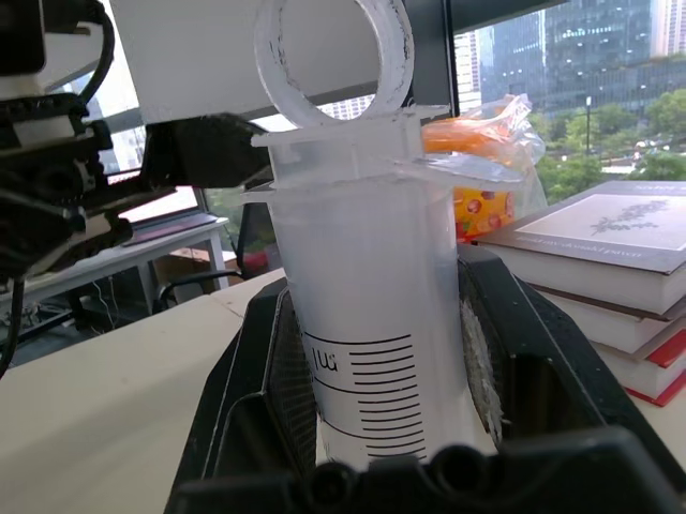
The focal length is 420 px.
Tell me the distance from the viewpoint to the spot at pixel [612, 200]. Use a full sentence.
The range from the camera to the spot at pixel [612, 200] is 45.1 centimeters.
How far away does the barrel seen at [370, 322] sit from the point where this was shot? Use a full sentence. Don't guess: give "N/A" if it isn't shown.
The barrel seen at [370, 322] has a depth from the camera of 7.8 centimeters.
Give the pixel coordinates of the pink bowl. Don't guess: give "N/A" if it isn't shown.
N/A
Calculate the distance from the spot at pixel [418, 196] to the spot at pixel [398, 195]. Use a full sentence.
The direct distance between the spot at pixel [418, 196] and the spot at pixel [398, 195] works out to 0.4 centimeters.
